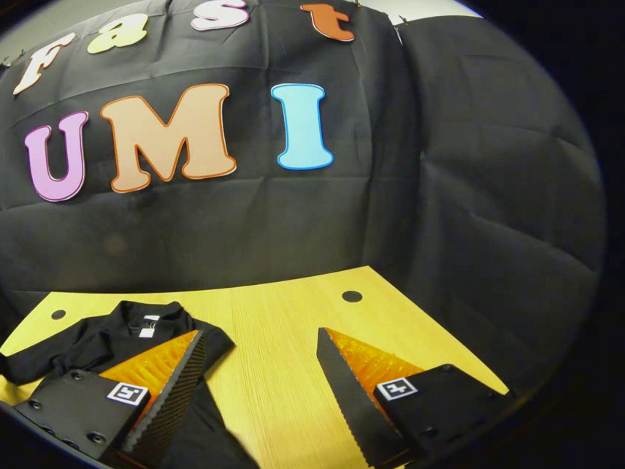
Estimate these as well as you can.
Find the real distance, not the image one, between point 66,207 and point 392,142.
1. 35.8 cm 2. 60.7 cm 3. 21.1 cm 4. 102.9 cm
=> 4
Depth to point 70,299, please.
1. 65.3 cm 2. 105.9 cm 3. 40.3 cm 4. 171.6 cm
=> 3
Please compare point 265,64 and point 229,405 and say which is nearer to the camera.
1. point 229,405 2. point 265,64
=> 1
